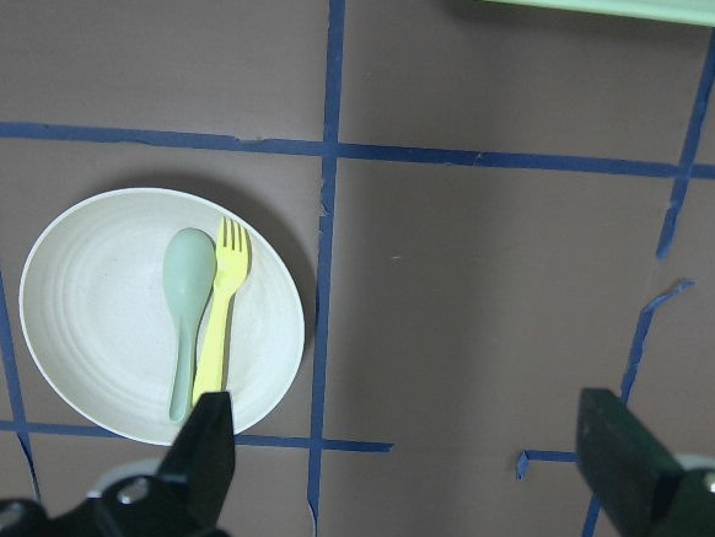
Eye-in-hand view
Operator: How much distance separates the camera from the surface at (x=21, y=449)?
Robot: 48 cm
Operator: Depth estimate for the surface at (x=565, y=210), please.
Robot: 39 cm
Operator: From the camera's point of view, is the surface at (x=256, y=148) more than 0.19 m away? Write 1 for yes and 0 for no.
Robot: 1
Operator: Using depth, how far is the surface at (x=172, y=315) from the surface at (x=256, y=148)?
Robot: 13 cm
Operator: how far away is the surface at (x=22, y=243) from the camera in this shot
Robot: 41 cm
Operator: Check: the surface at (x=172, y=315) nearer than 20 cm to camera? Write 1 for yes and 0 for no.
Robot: 0
